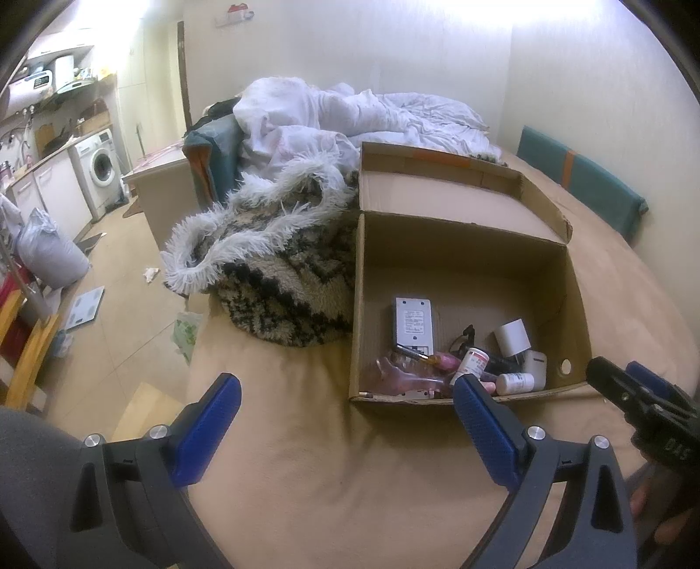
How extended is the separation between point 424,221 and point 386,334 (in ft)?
0.457

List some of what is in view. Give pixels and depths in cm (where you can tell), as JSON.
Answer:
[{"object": "floor", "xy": [110, 315]}, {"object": "open cardboard box", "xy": [573, 280], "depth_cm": 25.4}, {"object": "shaggy black-and-white throw", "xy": [280, 267], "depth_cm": 31.1}, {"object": "small white bottle", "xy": [516, 381], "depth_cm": 26.2}, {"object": "white duvet", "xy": [333, 114], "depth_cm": 75.7}, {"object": "washing machine", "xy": [103, 169]}]

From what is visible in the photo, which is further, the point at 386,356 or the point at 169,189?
the point at 169,189

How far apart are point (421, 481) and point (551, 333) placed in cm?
26.0

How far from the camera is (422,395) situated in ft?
0.900

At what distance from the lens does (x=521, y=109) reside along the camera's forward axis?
3.851 feet

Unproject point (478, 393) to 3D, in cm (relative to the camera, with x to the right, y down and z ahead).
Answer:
(4.9, 3.6, 8.8)

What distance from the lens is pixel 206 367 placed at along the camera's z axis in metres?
0.299

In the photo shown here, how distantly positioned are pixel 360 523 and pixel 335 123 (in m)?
0.999

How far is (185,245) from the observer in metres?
0.347

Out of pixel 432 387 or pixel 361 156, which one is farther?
pixel 361 156

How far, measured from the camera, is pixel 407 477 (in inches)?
8.61

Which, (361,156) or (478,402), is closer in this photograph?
(478,402)

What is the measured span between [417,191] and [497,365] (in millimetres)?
246

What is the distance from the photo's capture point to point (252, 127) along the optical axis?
462mm

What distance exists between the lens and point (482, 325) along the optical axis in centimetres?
32.7

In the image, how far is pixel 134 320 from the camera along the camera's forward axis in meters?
0.903

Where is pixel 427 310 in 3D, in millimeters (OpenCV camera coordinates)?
(96, 16, 315)
